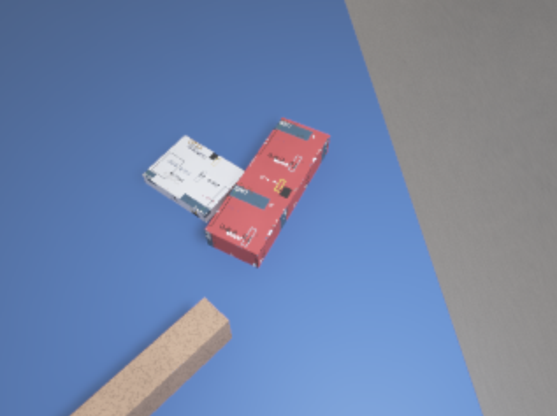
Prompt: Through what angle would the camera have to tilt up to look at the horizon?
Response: 56°

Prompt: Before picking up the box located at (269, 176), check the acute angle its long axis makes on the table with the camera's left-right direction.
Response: 63°

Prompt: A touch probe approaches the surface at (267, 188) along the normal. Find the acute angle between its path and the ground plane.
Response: 90°

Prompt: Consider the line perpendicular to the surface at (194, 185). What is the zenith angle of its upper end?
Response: 0°

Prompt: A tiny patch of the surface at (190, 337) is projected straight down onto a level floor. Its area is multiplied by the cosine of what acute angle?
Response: 1°

